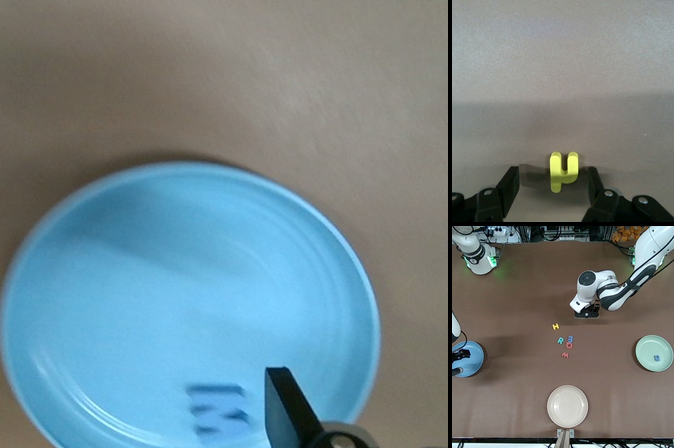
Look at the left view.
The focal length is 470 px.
The distance from the fingertips to the blue zigzag uppercase letter at (215, 410) is 130 millimetres.
Distance from the claw tips to the blue plate at (169, 263) is estimated at 95 millimetres.
